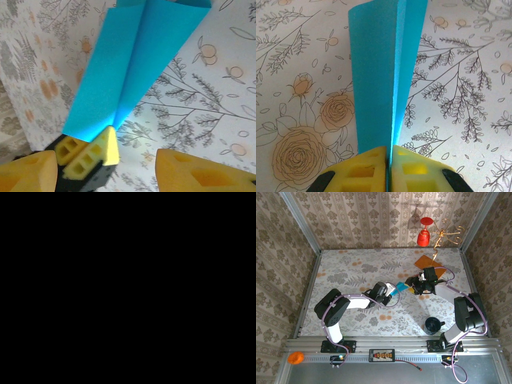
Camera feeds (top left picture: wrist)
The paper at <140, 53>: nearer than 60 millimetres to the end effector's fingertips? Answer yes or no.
No

